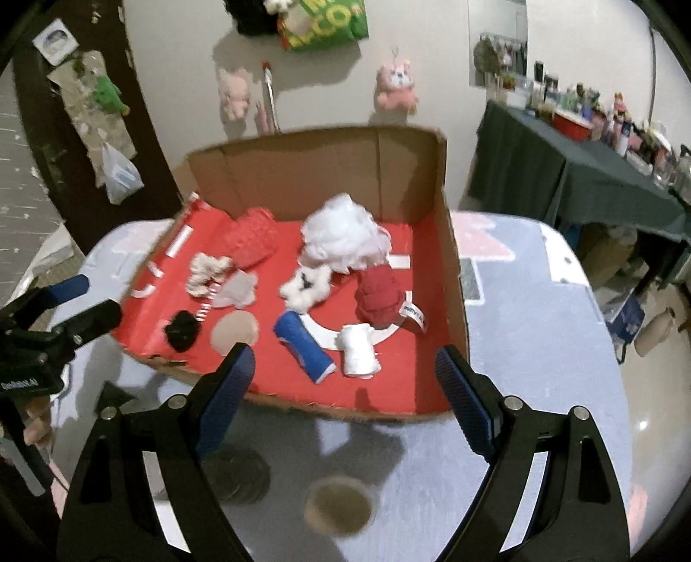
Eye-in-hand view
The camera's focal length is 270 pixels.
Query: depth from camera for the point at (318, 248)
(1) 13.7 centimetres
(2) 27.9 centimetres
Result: 2
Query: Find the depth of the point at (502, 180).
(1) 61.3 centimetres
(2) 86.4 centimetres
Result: 2
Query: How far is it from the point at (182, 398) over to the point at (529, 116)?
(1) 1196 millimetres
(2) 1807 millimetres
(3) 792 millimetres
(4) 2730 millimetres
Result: 1
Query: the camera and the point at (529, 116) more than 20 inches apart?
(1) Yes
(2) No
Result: 1
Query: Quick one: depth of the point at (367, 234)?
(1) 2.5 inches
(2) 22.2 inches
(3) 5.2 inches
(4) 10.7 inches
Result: 4
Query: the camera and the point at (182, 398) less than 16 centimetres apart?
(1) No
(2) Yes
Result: 2
